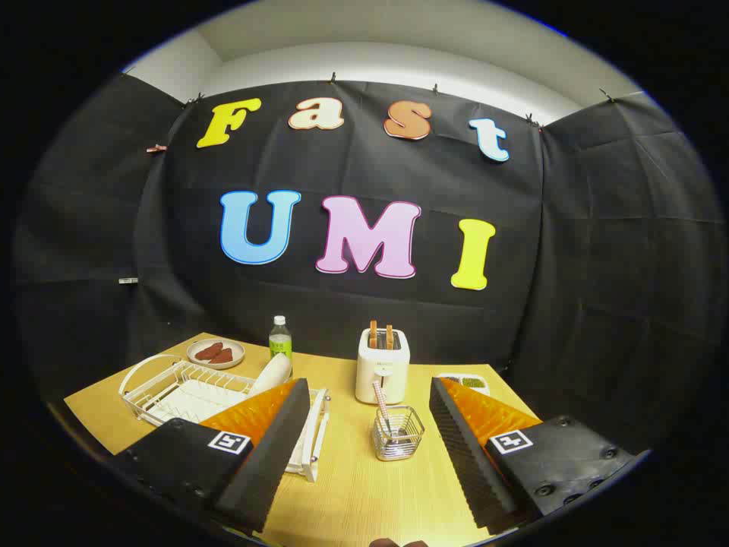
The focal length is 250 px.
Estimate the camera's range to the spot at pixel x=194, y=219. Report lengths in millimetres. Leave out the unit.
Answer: 840
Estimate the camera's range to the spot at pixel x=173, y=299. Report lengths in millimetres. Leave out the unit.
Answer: 871
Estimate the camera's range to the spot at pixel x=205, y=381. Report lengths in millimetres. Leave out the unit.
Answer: 526
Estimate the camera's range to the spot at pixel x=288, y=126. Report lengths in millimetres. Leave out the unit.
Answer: 832
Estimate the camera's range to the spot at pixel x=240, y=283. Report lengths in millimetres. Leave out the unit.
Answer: 877
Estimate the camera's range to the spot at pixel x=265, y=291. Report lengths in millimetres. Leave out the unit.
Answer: 878
